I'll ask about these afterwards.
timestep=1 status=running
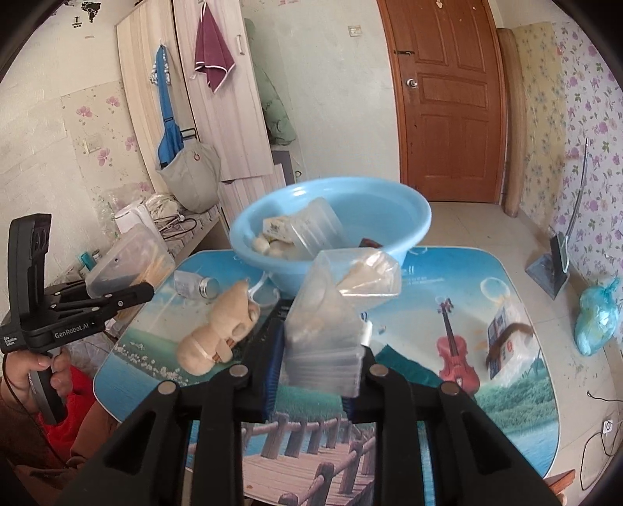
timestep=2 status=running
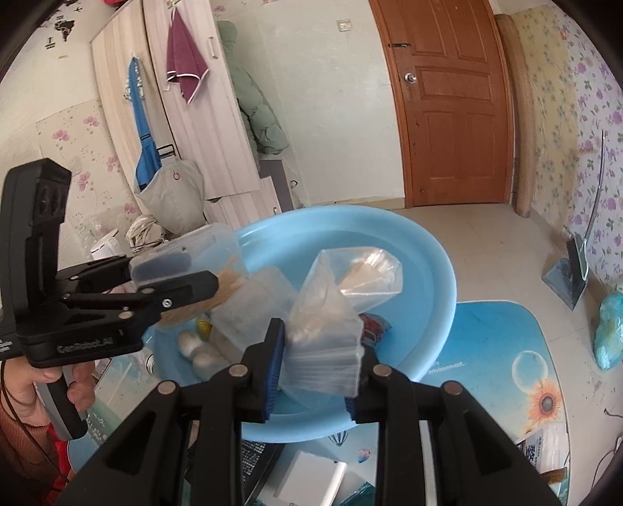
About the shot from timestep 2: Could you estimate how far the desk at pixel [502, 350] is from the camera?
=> ~6.5 inches
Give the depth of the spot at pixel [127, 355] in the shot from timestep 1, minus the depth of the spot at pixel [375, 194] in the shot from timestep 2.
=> -50.0 inches
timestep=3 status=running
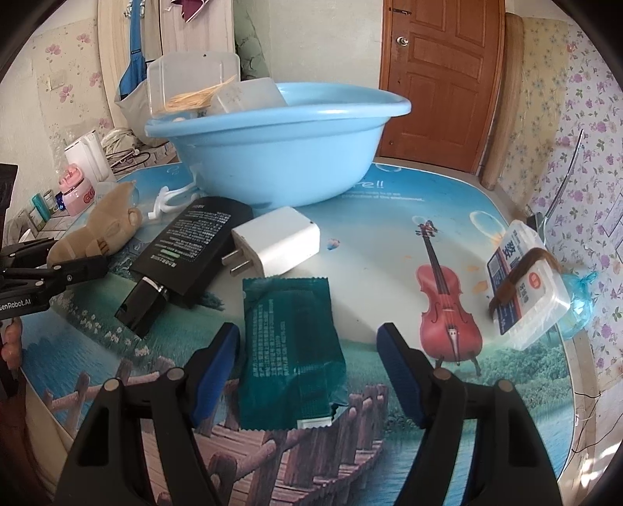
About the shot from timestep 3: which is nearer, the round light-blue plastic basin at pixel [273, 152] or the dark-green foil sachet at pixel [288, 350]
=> the dark-green foil sachet
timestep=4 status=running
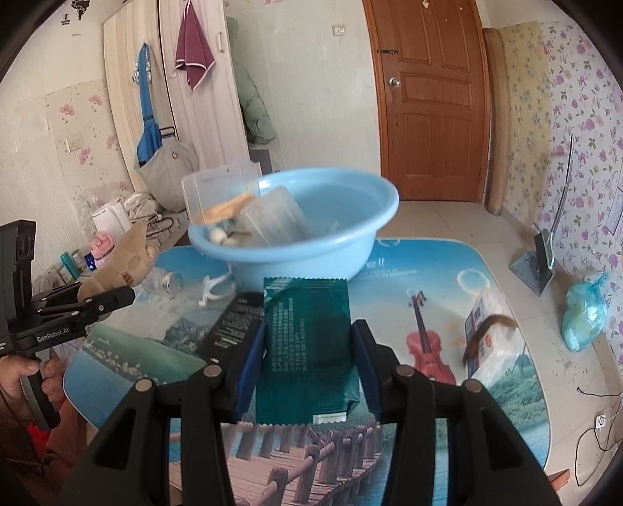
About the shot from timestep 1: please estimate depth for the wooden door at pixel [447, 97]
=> ~42.9 inches
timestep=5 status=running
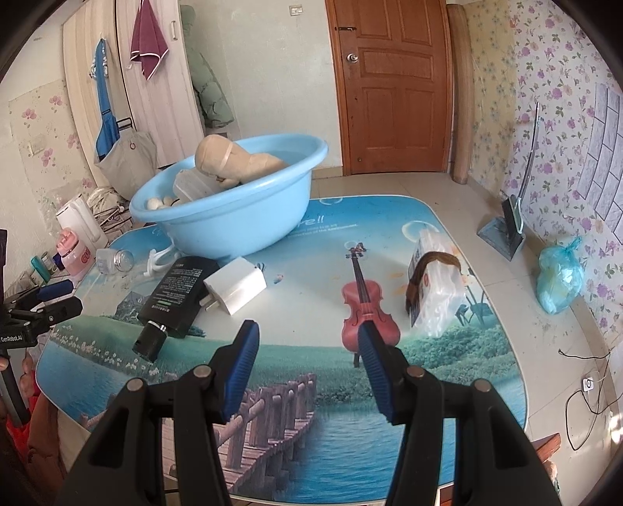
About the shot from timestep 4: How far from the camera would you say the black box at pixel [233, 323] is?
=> ~8.6 inches
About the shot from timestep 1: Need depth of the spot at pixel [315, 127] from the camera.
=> ~55.8 inches
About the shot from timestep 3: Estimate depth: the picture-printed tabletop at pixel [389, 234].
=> ~7.1 inches
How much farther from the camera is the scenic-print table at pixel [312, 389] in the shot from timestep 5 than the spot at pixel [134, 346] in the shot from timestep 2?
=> 2.5 inches
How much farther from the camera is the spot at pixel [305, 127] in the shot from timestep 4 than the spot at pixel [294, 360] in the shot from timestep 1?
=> 51.5 inches
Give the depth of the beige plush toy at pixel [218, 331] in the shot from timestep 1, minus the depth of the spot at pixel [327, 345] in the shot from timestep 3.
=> 4.3 inches
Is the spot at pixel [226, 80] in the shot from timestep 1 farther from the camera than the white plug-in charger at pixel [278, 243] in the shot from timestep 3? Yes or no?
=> yes
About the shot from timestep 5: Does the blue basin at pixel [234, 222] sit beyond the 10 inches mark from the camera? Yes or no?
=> no
